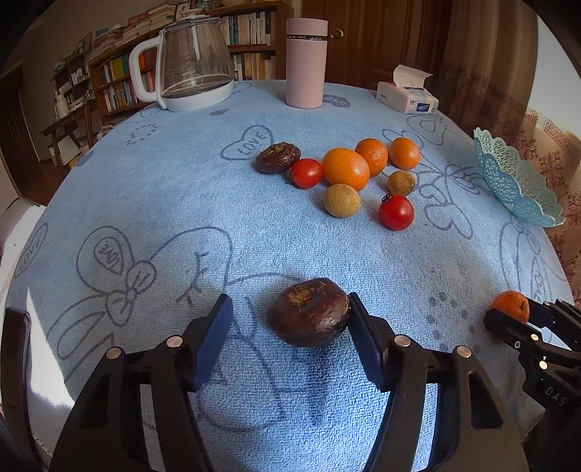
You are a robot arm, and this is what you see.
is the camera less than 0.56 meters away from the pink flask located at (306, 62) Yep
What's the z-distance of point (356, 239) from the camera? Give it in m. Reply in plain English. I'd estimate 0.160 meters.
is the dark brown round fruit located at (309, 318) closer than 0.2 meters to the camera Yep
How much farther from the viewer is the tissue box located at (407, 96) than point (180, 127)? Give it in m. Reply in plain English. It's 0.060 meters deeper.
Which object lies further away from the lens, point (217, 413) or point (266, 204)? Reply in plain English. Point (266, 204) is further away.
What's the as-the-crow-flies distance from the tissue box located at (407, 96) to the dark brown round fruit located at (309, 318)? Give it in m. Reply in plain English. The distance is about 0.455 meters.
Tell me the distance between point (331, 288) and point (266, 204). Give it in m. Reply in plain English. 0.097 meters or so.
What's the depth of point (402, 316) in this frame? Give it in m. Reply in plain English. The camera is 0.122 meters from point (402, 316).
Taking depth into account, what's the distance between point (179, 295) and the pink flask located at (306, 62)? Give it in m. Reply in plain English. Somewhere around 0.350 meters.
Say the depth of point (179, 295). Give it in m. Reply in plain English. Looks like 0.126 meters.
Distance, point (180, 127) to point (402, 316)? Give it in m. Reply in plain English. 0.345 meters
